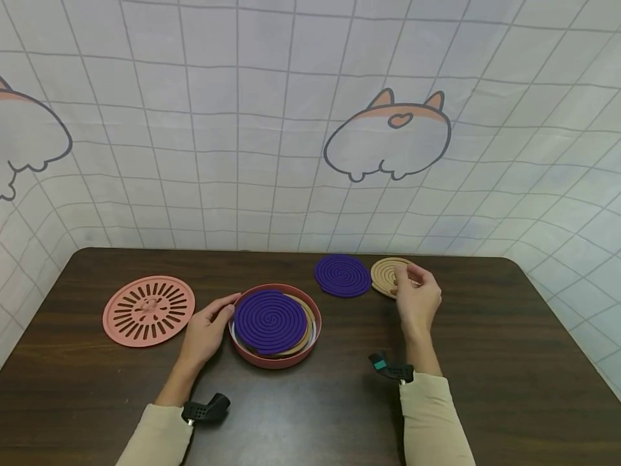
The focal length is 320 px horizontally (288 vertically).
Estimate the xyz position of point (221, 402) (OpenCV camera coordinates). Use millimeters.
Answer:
(-126, 266, 445)

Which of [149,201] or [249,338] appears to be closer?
[249,338]

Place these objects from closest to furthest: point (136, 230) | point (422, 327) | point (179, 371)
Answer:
point (179, 371) → point (422, 327) → point (136, 230)

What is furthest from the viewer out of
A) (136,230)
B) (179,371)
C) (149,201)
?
(136,230)

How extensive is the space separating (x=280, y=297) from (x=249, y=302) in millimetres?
55

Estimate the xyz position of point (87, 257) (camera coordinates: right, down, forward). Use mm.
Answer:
(-480, 57, 652)

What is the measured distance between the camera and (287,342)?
1.705 feet

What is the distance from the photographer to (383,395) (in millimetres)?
526

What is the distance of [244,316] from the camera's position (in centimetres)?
53.5

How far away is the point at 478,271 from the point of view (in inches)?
31.11

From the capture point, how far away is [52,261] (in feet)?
1.89

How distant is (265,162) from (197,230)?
23.8 cm

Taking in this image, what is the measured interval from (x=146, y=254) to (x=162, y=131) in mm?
338

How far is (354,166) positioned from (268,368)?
40.6cm

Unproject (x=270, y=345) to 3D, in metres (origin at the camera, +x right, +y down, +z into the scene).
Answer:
(-0.064, 0.199, 0.512)

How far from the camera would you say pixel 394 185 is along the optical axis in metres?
0.62

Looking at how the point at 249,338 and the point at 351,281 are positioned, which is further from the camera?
the point at 351,281

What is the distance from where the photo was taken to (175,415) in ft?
1.35

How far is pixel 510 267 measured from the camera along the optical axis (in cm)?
80.5

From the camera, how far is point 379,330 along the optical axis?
628mm

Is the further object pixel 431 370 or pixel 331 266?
pixel 331 266

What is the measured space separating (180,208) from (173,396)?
36.3 centimetres

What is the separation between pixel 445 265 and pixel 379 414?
0.43 meters
